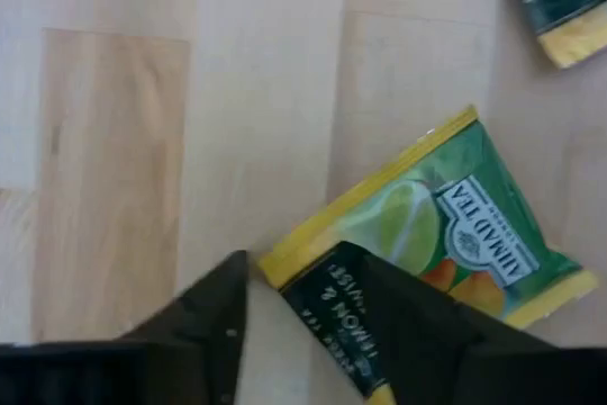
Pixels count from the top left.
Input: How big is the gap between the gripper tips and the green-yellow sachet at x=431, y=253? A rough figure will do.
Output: 4 centimetres
